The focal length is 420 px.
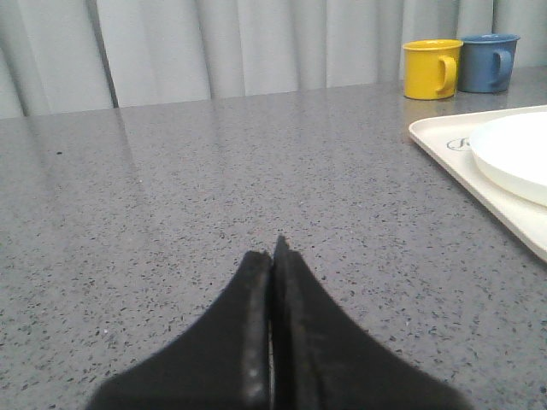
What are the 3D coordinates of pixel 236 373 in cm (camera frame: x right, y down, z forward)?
(-0.6, 2.8, 6.2)

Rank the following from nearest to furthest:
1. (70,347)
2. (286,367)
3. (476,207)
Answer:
(286,367) → (70,347) → (476,207)

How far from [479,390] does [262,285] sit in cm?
12.7

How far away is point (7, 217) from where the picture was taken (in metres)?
0.357

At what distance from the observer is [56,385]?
0.191 m

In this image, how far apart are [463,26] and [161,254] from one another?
0.620 meters

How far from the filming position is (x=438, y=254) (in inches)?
10.11

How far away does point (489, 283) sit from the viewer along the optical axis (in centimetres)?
22.9

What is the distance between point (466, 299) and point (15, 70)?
72.3cm

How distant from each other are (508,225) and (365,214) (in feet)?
0.297

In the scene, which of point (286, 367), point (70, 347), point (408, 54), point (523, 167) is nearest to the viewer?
point (286, 367)

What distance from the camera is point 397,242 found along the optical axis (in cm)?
27.2

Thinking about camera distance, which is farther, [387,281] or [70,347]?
[387,281]

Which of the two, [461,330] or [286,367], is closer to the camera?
[286,367]

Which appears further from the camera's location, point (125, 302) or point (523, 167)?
point (523, 167)

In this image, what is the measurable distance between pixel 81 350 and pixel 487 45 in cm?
56.9

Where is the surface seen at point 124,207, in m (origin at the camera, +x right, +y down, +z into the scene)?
(-0.126, 0.018, 0.354)

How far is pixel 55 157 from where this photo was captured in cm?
49.3

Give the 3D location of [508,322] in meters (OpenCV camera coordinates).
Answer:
(0.112, 0.065, 0.202)

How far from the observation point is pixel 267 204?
33.6 centimetres

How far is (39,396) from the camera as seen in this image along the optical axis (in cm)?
18.6

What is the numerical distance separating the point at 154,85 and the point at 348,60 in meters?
0.318

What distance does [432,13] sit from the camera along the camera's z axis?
660 mm
